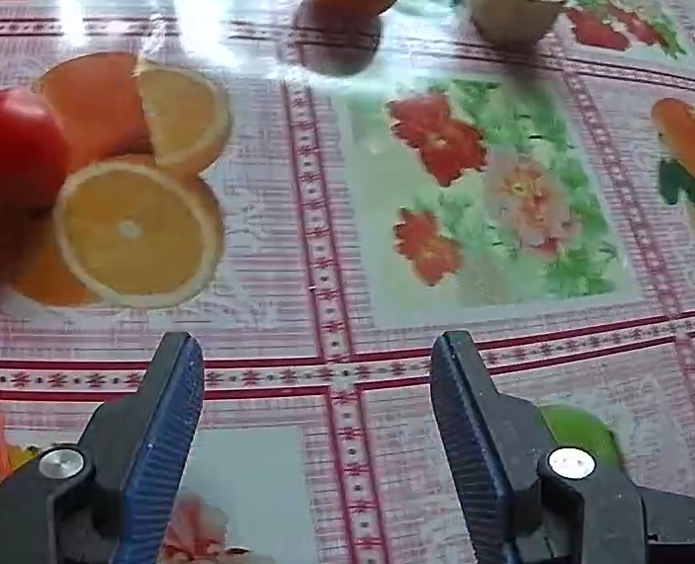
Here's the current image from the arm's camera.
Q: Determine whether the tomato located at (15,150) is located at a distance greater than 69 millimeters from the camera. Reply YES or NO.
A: YES.
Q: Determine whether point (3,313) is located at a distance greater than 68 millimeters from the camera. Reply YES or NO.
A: YES.
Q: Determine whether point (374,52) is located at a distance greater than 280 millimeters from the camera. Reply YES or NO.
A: NO.
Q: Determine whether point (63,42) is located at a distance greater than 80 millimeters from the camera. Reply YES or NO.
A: YES.
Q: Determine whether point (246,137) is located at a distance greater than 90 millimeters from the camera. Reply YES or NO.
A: YES.
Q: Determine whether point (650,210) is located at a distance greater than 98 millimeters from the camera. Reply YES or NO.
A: YES.
